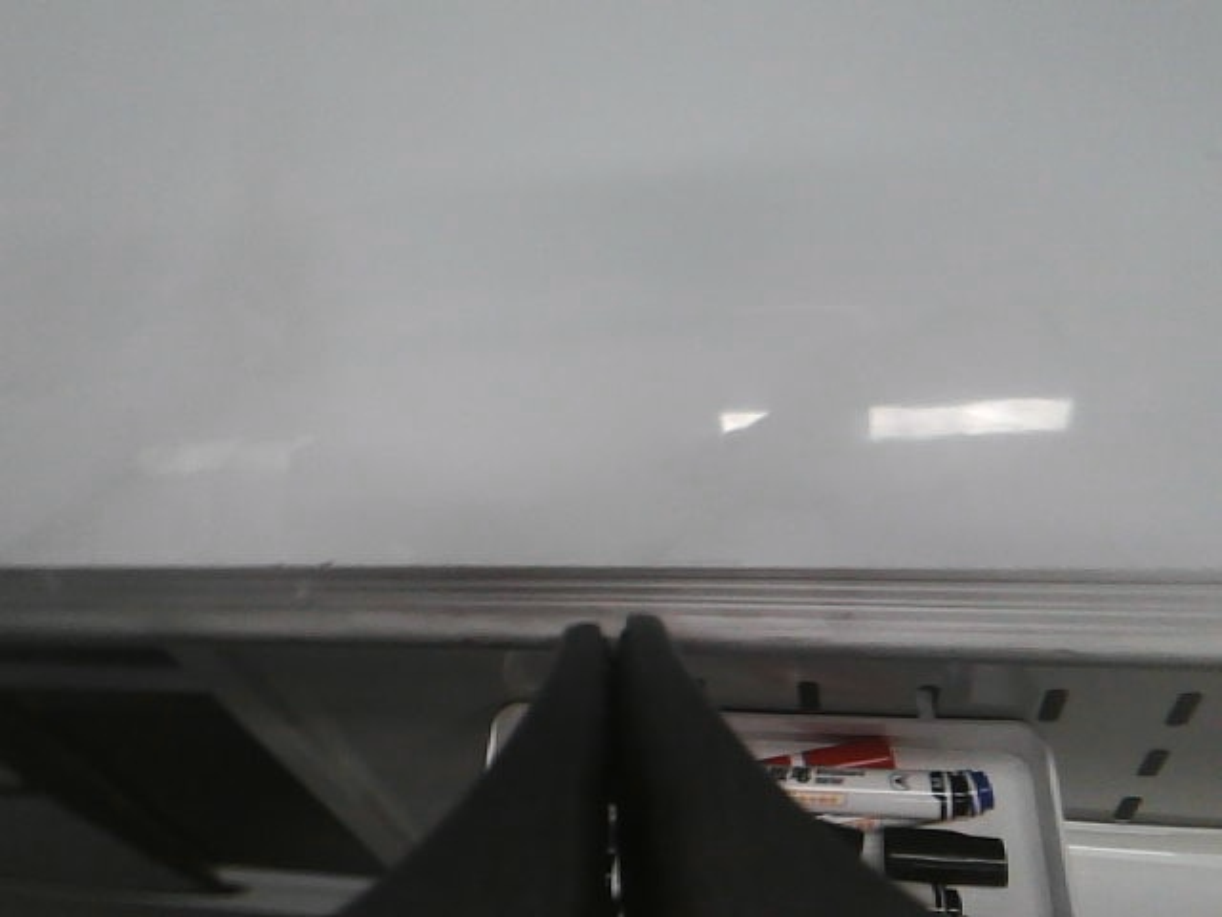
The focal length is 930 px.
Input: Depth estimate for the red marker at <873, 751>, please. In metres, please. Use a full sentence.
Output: In this image, the depth of the red marker at <873, 751> is roughly 0.332 m.
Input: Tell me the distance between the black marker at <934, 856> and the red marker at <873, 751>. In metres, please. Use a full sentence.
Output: A straight line from the black marker at <934, 856> to the red marker at <873, 751> would be 0.037 m long.
